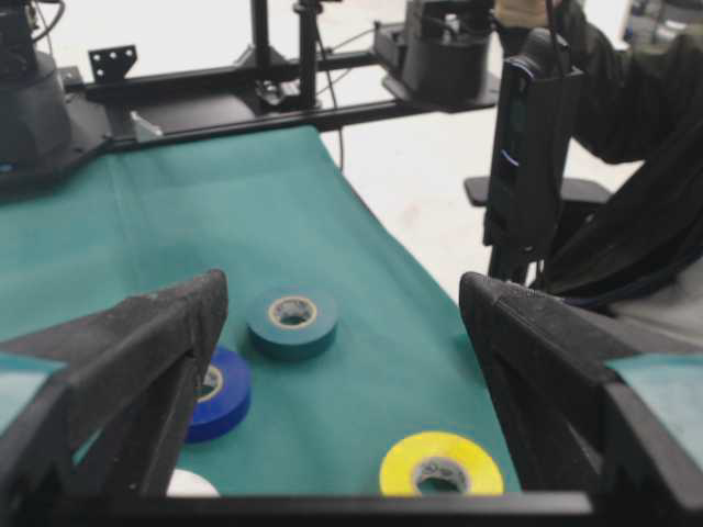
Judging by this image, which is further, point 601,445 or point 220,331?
point 220,331

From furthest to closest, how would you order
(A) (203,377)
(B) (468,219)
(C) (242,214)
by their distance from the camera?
(B) (468,219)
(C) (242,214)
(A) (203,377)

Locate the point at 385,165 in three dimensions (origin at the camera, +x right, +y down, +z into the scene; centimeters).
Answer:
(15.5, -33.9, 254.6)

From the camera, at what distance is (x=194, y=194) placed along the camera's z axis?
72.0 centimetres

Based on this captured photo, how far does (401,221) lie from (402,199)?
0.138m

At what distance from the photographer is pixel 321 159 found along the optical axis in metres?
0.793

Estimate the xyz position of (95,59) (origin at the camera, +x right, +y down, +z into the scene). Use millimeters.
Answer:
(-312, -250, 880)

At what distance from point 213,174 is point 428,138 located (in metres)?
2.060

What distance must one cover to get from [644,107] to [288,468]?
0.633 meters

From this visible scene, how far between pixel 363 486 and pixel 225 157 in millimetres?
454

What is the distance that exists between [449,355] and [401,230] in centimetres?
167.6

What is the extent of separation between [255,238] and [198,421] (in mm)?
238

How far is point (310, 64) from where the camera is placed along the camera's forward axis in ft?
2.944

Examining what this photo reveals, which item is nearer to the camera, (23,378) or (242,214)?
(23,378)

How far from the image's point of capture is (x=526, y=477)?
12.9cm

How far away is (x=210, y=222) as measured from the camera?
2.233ft

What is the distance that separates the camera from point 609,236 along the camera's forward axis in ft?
2.797

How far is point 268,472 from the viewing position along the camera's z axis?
45.1 centimetres

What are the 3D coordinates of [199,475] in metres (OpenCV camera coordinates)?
(-0.087, 0.132, 0.423)

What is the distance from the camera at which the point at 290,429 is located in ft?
1.574

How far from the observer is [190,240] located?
654mm

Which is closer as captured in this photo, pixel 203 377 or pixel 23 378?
pixel 23 378

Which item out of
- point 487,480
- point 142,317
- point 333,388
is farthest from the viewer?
point 333,388
